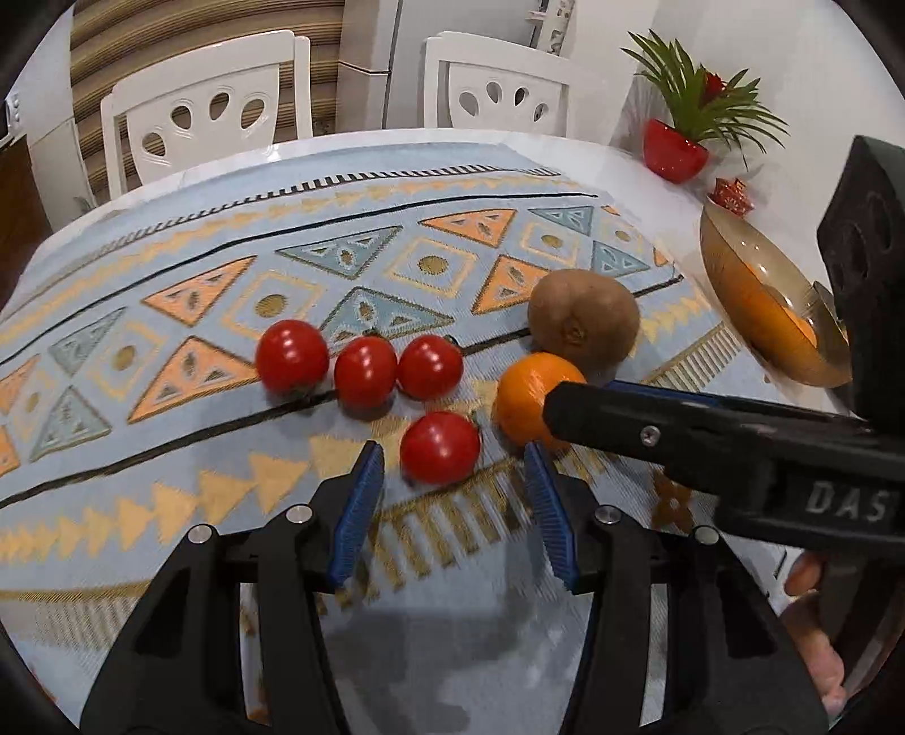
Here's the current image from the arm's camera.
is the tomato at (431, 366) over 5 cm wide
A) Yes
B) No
B
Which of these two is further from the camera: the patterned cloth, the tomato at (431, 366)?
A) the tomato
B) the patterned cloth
A
